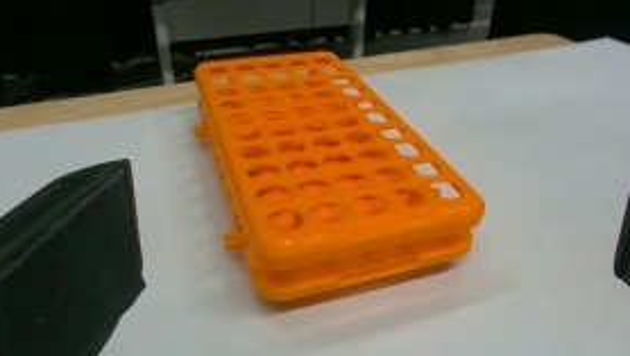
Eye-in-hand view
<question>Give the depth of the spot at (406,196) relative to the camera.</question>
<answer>10.5 inches</answer>
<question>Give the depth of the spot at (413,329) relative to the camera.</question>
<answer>9.7 inches</answer>
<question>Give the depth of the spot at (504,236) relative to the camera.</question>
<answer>12.1 inches</answer>
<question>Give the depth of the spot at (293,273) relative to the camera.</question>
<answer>9.4 inches</answer>
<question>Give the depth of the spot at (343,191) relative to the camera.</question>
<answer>10.3 inches</answer>
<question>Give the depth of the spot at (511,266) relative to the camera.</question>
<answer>11.3 inches</answer>
